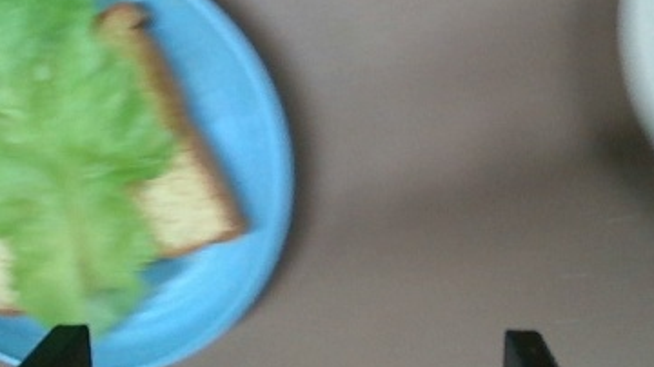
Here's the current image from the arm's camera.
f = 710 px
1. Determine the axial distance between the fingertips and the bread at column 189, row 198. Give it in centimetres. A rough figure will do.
14 cm
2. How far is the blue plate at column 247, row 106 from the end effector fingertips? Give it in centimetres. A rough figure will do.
16 cm
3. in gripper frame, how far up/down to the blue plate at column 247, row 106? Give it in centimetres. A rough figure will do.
4 cm up
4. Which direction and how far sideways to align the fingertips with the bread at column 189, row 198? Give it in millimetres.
58 mm to the left
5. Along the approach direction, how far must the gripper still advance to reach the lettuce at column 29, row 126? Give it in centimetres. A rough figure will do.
13 cm
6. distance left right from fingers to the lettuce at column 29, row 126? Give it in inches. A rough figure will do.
5 in to the left
